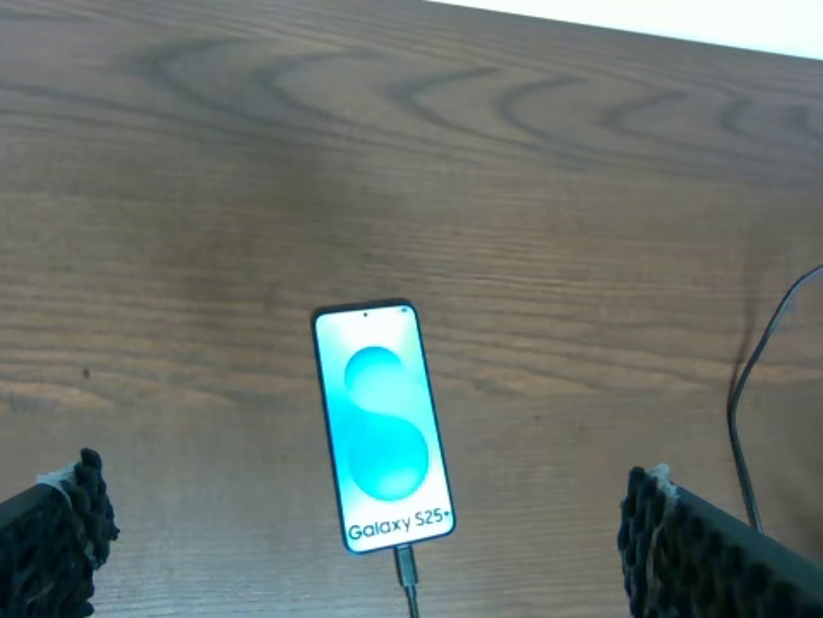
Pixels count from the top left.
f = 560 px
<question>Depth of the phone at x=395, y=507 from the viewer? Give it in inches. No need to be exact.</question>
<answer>14 in</answer>
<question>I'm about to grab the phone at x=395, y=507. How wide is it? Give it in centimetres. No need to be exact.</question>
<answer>7 cm</answer>
